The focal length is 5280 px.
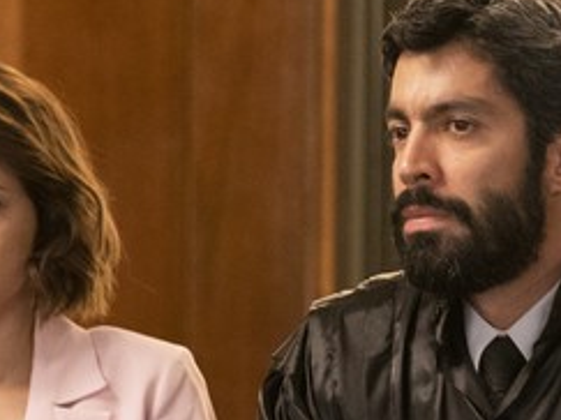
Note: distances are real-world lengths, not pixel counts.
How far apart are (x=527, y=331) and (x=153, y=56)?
351 cm

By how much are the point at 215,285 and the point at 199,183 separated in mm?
191

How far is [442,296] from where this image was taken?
6.37 metres

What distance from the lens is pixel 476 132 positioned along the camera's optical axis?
6.36 m

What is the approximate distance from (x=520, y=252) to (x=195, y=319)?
3545 millimetres

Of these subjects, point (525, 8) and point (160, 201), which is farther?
point (160, 201)

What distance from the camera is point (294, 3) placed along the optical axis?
969 cm

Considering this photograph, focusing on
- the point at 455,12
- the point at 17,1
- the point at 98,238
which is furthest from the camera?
the point at 17,1

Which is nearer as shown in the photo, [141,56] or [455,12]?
[455,12]

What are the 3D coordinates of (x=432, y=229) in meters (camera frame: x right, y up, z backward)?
(0.18, -0.02, -6.22)

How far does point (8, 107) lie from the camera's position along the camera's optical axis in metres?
7.59

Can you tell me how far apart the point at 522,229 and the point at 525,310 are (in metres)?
0.12

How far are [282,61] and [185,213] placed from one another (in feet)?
1.13

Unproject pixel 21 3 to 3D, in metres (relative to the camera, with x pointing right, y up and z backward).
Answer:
(-0.47, 0.38, -9.59)

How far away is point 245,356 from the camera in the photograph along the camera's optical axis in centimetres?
975

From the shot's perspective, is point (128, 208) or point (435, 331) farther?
point (128, 208)

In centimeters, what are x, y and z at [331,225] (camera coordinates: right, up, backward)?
(9, -3, -962)

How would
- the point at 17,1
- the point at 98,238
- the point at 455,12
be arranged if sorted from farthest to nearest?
1. the point at 17,1
2. the point at 98,238
3. the point at 455,12

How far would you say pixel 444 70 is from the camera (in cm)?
630

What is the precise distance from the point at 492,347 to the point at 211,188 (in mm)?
3533

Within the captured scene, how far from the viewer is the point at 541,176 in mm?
6401

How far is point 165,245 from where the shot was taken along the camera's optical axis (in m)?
9.75

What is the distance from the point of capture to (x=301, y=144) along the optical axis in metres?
9.72
